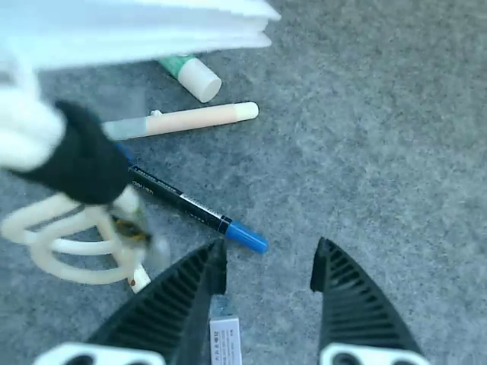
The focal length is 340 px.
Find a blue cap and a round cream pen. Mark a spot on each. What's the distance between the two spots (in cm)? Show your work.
Blue cap: at (247, 237), depth ≈ 20.6 cm
Round cream pen: at (186, 121), depth ≈ 23.2 cm
Difference in the image plane ≈ 8.6 cm
Depth difference = 23.2 − 20.6 = 2.6 cm
Total distance = √(difference in the image plane² + depth difference²) = √(8.6² + 2.6²) = 9.0 cm
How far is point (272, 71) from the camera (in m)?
0.254
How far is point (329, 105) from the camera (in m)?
0.247
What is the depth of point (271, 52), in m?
0.259
